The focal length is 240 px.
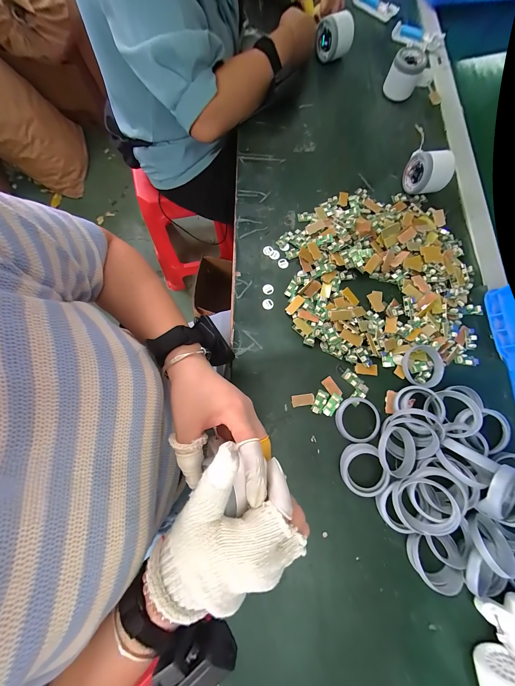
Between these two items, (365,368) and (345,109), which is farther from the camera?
(345,109)

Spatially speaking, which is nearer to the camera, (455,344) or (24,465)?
(24,465)

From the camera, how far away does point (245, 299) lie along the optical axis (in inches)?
14.67

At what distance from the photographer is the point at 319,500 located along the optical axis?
0.314m

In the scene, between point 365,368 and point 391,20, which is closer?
point 365,368

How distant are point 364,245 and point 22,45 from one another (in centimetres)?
177.4

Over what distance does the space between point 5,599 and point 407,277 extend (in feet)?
1.723

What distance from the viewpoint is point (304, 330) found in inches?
14.17

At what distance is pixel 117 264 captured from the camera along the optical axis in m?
0.294

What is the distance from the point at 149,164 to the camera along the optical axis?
641 millimetres

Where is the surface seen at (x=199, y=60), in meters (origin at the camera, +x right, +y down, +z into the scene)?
(-0.096, -0.470, 0.403)

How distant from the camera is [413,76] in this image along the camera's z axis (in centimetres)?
50.5

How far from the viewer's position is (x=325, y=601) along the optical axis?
288mm

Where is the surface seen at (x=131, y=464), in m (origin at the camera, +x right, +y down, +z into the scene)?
(-0.107, 0.103, 0.205)

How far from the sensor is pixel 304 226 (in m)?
0.416

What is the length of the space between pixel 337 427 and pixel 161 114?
25.96 inches

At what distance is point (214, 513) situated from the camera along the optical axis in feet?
0.616

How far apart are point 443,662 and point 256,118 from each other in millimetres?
856

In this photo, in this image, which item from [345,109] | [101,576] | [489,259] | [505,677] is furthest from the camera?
[345,109]

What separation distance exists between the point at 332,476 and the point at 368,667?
0.629ft

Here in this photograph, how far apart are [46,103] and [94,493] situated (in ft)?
6.227

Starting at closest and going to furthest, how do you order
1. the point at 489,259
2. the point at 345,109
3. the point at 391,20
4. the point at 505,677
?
the point at 505,677 → the point at 489,259 → the point at 345,109 → the point at 391,20

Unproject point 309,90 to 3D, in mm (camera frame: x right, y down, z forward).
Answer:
(112, -540, 518)
